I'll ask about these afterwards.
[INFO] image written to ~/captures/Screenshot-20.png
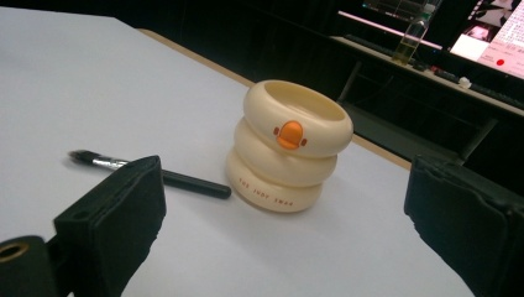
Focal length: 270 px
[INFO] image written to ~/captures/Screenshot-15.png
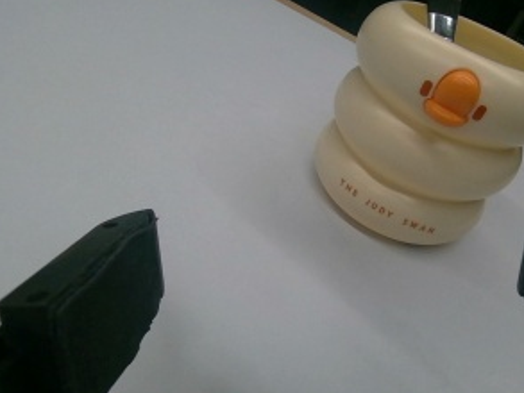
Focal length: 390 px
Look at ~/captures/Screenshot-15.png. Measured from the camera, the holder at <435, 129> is 16 cm away.
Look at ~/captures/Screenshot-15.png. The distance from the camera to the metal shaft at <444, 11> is 19 cm.
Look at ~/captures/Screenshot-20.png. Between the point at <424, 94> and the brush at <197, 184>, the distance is 163 cm.
